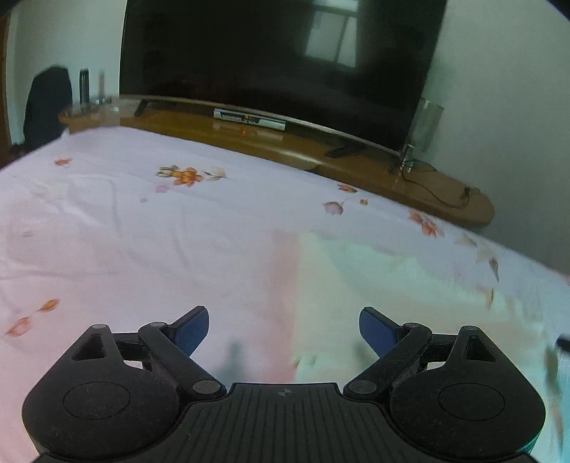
- range the bed located at 125,221 to the small pale cloth located at 374,285: 0.281m
- camera range to the TV located at 278,64: 0.708m
- the bed located at 125,221 camera depth: 0.258m
- depth order the small pale cloth located at 374,285 vs the point at 208,180 - farther: the point at 208,180
- true distance the TV located at 278,64 to the point at 208,180: 0.610m
- camera-to-point at 187,136 distance: 0.749m
